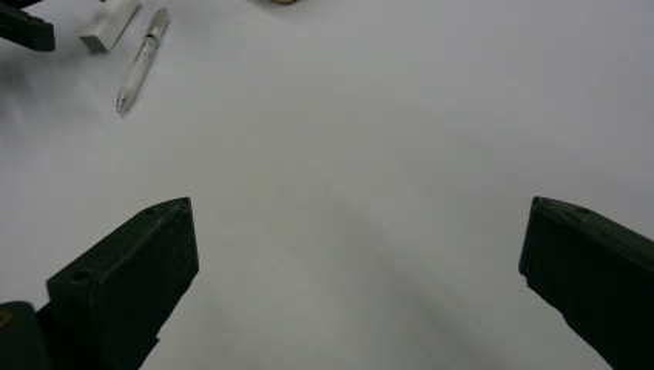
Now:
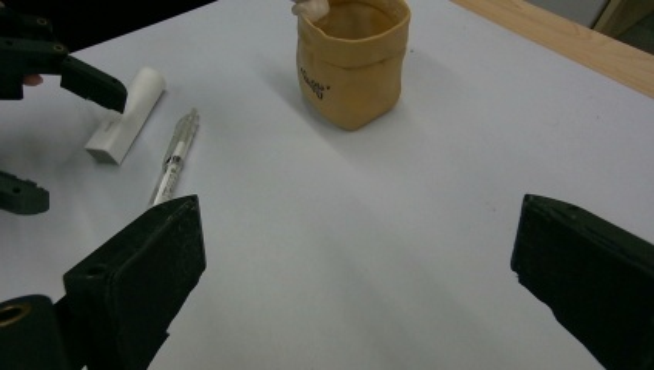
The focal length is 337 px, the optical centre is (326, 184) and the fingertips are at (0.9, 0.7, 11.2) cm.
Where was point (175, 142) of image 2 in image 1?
[150, 28]
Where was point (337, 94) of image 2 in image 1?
out of view
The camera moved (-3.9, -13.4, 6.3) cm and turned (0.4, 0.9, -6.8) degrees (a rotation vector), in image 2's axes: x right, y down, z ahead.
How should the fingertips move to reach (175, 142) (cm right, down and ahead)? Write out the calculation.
In image 1: (150, 28)
Lens distortion: small
With the camera's turn undone = (150, 28) rotated by (-0.4, -0.9, 6.8) degrees = (164, 10)
Shift in y = 10 - 142 = -132 px
Pixels from centre = 10 - 184 = -174 px
Depth = (focal length * move down - pixels from centre * move ahead) / shift = (337 * (-13.4) - (-174) * 6.3) / (-132) = (-4515.8 - (-1096.2)) / (-132) = -3419.6 / (-132) = 25.9 cm
Right of the camera = (x - centre x) * depth / focal length = (175 - 326) * 25.9 / 337 = -11.6 cm
Down from the camera = (y - centre y) * depth / focal length = (142 - 184) * 25.9 / 337 = -3.2 cm
From the fingertips = (right, down, depth) - fingertips = (-11.6, -3.2, 25.9) - (0.9, 0.7, 11.2) = (-12.5, -3.9, 14.7) cm
Between the fingers? no
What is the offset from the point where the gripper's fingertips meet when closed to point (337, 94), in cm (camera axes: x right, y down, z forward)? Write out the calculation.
In image 1: out of view, so can't triangulate
Estimated depth ≈ 23.3 cm
Right of the camera = (x - centre x) * depth / focal length = (337 - 326) * 23.3 / 337 = 0.8 cm
Down from the camera = (y - centre y) * depth / focal length = (94 - 184) * 23.3 / 337 = -6.2 cm
From the fingertips = (right, down, depth) - fingertips = (0.8, -6.2, 23.3) - (0.9, 0.7, 11.2) = (-0.1, -6.9, 12.1) cm
Between the fingers? no
